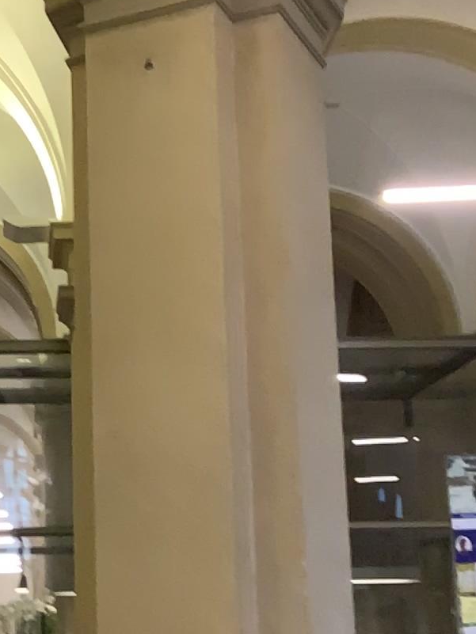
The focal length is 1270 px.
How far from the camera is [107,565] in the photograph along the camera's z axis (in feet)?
14.6

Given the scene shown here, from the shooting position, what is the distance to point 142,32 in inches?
189

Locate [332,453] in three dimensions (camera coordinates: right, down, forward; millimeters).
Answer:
(354, 512, 4776)

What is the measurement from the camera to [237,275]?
181 inches

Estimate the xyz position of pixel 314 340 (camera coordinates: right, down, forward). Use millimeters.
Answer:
(290, 90, 4846)

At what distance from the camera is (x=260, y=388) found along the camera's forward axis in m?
4.61

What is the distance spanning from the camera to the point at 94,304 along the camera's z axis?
471cm

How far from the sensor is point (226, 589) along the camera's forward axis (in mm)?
4232

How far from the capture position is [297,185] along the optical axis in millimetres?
5035

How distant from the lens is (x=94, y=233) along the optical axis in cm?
474

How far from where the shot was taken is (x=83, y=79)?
4879 mm
